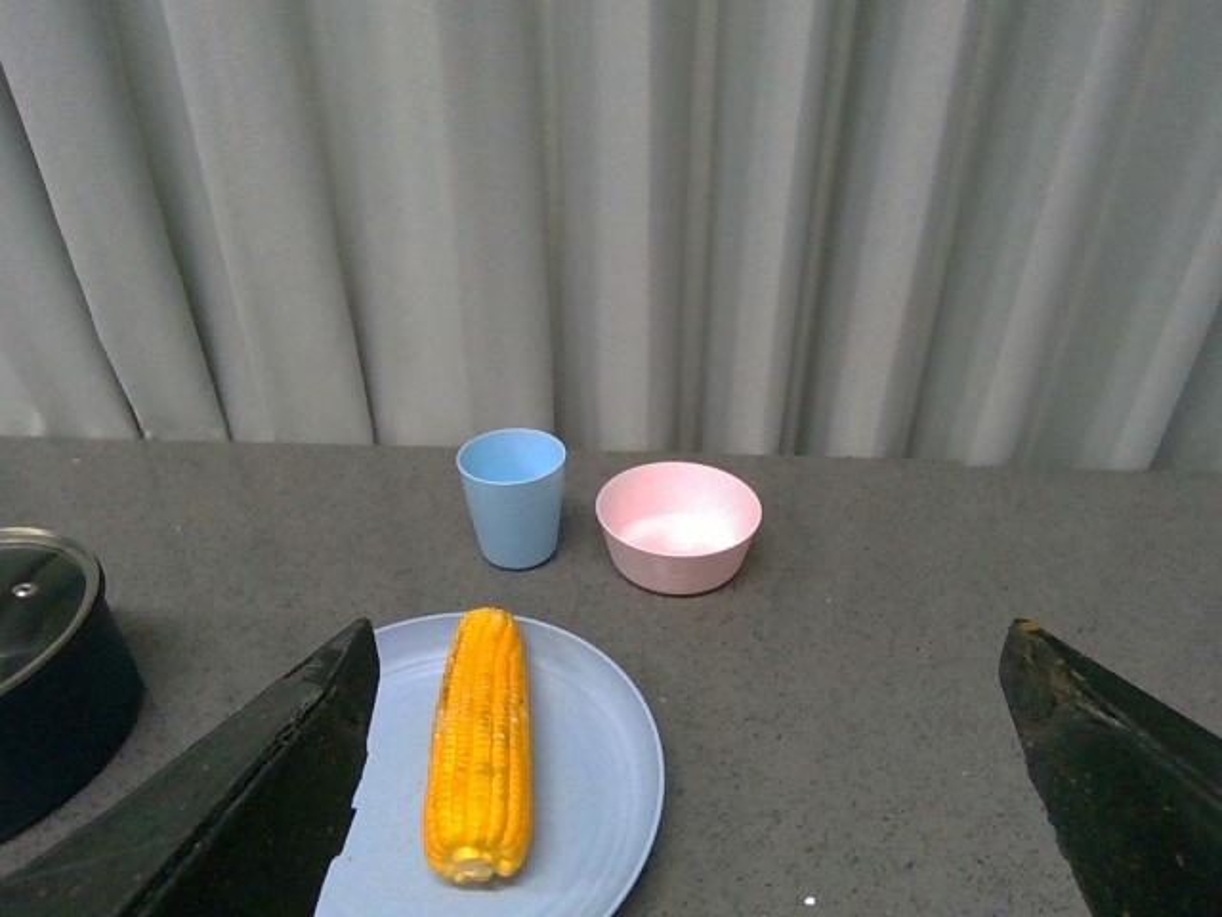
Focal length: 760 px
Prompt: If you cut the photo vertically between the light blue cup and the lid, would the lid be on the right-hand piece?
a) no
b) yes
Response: a

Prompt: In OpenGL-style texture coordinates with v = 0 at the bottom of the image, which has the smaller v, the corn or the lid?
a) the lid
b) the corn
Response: b

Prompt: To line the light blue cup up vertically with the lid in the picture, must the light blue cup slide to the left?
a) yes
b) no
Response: a

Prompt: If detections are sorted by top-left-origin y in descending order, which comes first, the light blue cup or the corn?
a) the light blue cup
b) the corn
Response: b

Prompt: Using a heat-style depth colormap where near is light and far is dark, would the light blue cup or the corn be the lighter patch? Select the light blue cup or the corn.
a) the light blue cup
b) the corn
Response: b

